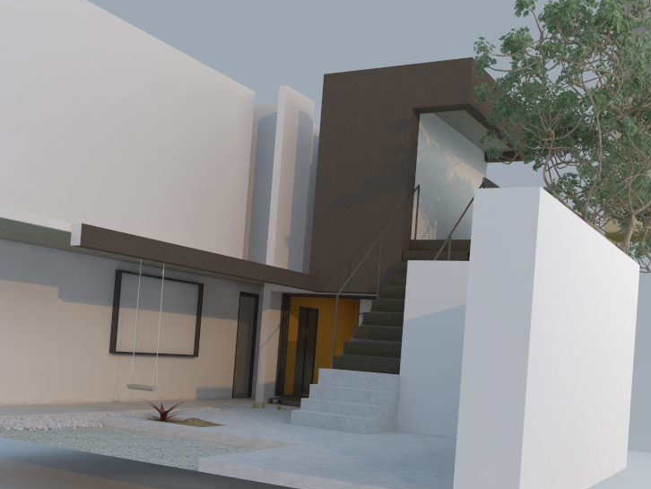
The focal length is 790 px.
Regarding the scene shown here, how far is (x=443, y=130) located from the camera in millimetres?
14293

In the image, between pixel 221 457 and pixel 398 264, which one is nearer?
pixel 221 457

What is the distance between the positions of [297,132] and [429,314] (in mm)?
6196

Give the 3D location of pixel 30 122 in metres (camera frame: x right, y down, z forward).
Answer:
(-3.95, -1.61, 11.18)

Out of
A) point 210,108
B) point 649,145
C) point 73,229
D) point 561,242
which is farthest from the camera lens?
point 210,108

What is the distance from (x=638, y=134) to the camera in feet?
33.7

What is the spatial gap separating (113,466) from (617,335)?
664 centimetres

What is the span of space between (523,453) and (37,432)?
549 centimetres

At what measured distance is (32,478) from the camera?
9203mm

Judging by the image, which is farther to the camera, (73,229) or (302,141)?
(302,141)

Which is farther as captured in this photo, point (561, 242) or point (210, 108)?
point (210, 108)

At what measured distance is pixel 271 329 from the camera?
14.5 m

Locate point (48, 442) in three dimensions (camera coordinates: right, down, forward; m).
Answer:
(-2.72, 1.95, 7.79)

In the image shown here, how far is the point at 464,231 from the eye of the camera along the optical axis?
15205 mm

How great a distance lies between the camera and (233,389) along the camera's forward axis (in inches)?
586

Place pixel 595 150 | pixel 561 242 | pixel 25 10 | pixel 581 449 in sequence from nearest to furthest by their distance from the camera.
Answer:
pixel 561 242, pixel 581 449, pixel 25 10, pixel 595 150

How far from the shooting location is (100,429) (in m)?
9.14

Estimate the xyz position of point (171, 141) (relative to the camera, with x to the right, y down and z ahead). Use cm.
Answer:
(-252, -168, 1352)

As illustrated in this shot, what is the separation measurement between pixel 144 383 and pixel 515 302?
8.72 metres

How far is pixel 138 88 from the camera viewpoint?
508 inches

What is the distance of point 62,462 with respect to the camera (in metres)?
10.5

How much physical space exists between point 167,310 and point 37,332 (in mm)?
2564

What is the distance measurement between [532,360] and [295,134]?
10.4 meters
